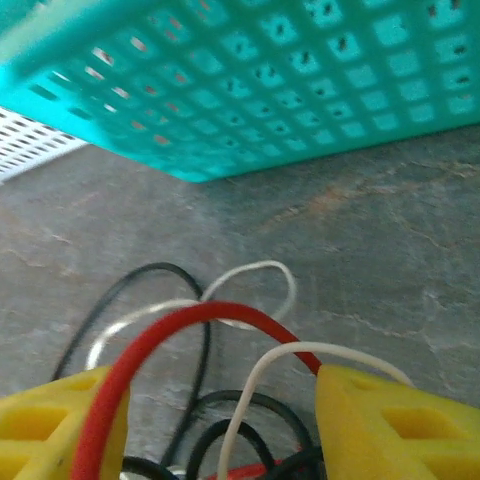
[INFO] the teal basket seen at (318, 90) L/R of the jaws: right
[INFO] fingertip approach offset of the teal basket seen at (318, 90): 2 inches
